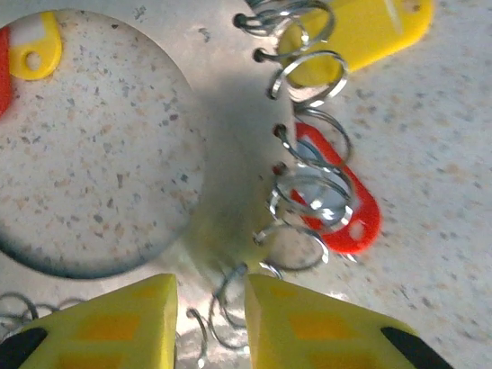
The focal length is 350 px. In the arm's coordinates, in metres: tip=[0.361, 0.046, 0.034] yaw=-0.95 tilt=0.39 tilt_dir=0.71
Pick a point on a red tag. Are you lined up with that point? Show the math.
Red tag: pixel (368, 215)
Where the gripper would land: (213, 256)
Gap right in the image ~ 0.051 m
Gap up in the image ~ 0.014 m
Image right, in the arm's axes = (cos(yaw), sin(yaw)) = (cos(-0.95), sin(-0.95)) = (0.582, -0.813)
Image up, in the arm's axes = (-sin(yaw), cos(yaw)) = (0.813, 0.582)
Move = gap right * image right + gap up * image up = 0.051 * (0.582, -0.813) + 0.014 * (0.813, 0.582) = (0.041, -0.033) m
Target = tip + move = (0.361, 0.046) + (0.041, -0.033) = (0.402, 0.013) m
Distance to move = sqrt(0.041**2 + (-0.033)**2) = 0.053 m
Lined up (within 0.02 m)? 0.053 >= 0.02, so no
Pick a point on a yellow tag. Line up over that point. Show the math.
Yellow tag: pixel (375, 13)
Where the gripper would land: (213, 256)
Gap right in the image ~ 0.049 m
Gap up in the image ~ 0.077 m
Image right, in the arm's axes = (cos(yaw), sin(yaw)) = (cos(-0.95), sin(-0.95)) = (0.582, -0.813)
Image up, in the arm's axes = (-sin(yaw), cos(yaw)) = (0.813, 0.582)
Move = gap right * image right + gap up * image up = 0.049 * (0.582, -0.813) + 0.077 * (0.813, 0.582) = (0.091, 0.005) m
Target = tip + move = (0.361, 0.046) + (0.091, 0.005) = (0.452, 0.051) m
Distance to move = sqrt(0.091**2 + 0.005**2) = 0.091 m
Lined up already (within 0.02 m)? 0.091 >= 0.02, so no
